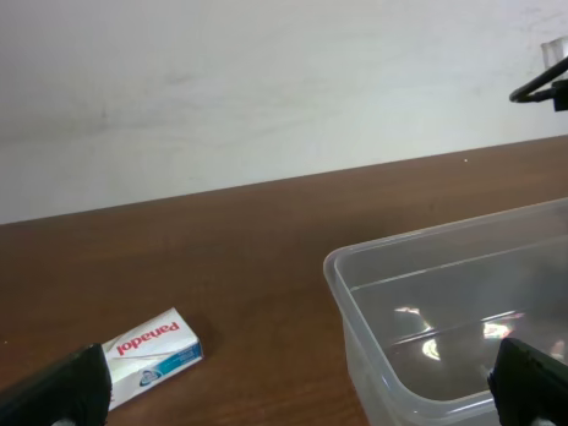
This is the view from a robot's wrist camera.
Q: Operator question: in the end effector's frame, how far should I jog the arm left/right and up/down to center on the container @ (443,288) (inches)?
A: 4.1 in right, 4.1 in down
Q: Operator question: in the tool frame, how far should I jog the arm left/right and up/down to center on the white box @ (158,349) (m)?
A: 0.110 m left, 0.146 m down
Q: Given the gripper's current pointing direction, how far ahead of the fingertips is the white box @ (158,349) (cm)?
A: 15.5 cm
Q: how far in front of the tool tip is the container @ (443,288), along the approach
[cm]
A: 17.6 cm
